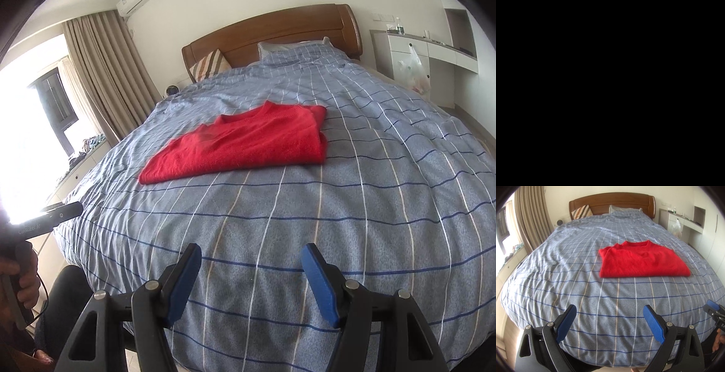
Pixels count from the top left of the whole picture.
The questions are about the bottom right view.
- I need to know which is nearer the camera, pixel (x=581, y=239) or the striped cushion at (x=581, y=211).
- Pixel (x=581, y=239)
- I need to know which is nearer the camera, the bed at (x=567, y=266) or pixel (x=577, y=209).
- The bed at (x=567, y=266)
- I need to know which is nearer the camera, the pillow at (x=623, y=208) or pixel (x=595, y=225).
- Pixel (x=595, y=225)
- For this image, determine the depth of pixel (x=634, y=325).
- 18.8 cm
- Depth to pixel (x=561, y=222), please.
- 153.5 cm
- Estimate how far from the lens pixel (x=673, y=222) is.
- 108.7 cm
